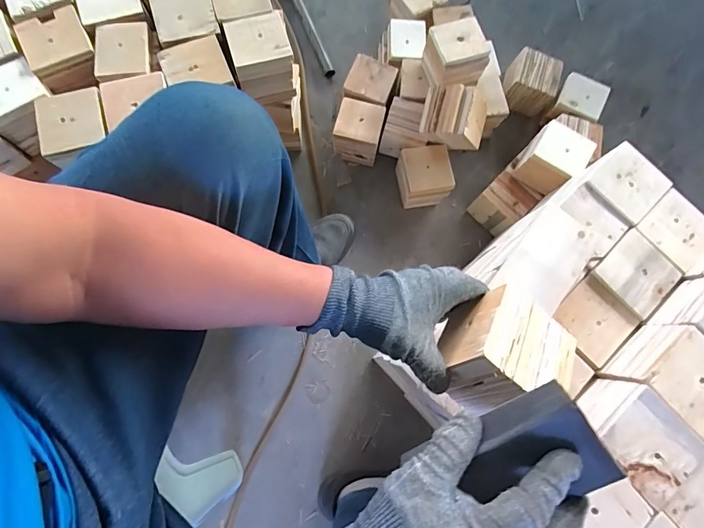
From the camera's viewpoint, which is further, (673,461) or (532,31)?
(532,31)

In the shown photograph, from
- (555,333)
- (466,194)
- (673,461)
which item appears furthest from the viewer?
(466,194)

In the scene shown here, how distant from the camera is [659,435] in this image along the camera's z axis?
44.2 cm

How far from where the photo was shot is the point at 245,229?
0.393m

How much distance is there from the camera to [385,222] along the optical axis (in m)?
0.883

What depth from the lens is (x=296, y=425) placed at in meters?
0.782

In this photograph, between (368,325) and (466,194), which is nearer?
(368,325)

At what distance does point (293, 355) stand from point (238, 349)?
0.346 feet

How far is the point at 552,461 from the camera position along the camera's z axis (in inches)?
11.04

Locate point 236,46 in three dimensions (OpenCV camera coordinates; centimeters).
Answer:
(-18.2, -34.4, 64.9)

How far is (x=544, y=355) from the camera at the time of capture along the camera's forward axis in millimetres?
380

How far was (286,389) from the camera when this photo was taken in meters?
0.793

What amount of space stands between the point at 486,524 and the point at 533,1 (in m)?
1.250

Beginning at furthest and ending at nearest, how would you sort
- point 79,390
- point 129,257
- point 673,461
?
point 673,461 → point 79,390 → point 129,257

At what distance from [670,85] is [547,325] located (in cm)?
100.8

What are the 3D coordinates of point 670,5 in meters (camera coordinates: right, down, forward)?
(0.839, -0.681, 1.084)

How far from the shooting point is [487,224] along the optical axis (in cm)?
86.8

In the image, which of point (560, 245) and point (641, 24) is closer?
point (560, 245)

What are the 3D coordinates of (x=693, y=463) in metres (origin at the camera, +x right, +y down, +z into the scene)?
(0.364, 0.212, 0.438)

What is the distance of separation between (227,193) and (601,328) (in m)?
0.502

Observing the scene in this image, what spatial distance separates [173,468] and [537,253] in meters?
0.570

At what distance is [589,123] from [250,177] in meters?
0.806

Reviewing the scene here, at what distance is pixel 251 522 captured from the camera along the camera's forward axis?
0.719m
